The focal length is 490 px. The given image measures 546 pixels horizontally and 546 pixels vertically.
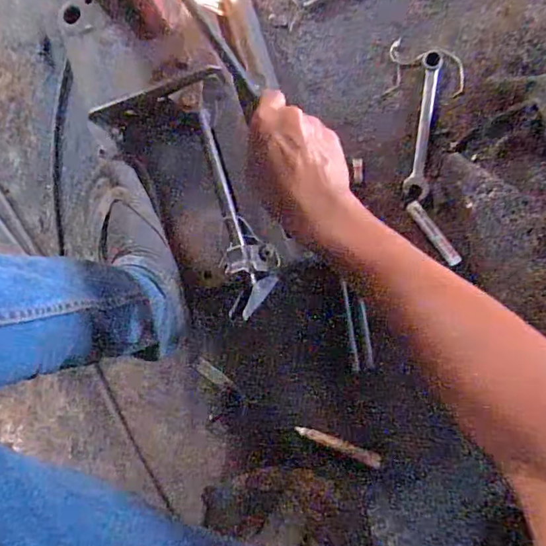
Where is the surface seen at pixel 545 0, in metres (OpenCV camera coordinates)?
(0.363, -0.364, 0.660)

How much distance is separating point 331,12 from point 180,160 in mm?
311

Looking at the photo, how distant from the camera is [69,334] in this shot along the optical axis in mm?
437

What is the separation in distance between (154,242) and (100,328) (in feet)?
0.56

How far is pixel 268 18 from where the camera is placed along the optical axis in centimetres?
71.7

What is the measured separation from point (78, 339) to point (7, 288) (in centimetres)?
8.9

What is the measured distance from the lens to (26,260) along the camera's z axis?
1.403 feet

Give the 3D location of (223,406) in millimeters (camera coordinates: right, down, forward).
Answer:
(-71, 191, 710)

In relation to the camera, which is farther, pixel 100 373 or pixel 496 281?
pixel 100 373

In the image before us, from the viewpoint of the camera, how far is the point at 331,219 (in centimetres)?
38.7

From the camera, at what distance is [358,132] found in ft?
2.25

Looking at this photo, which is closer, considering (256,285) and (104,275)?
(104,275)

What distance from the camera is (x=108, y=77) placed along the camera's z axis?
0.71 meters

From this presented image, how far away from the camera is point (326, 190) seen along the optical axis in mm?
385

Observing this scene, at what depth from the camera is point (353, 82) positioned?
691 millimetres

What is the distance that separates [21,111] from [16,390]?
0.44 m

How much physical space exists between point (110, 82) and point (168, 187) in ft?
0.65

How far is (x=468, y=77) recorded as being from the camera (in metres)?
0.67

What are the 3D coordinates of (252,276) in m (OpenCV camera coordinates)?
(-0.024, 0.004, 0.601)

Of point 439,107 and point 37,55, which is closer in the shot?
point 439,107

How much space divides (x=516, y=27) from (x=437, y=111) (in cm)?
15.6

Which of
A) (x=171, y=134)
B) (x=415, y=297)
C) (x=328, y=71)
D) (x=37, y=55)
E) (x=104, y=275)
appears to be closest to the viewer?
(x=415, y=297)

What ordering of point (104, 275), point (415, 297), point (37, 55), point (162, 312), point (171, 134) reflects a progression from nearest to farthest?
point (415, 297)
point (104, 275)
point (162, 312)
point (171, 134)
point (37, 55)
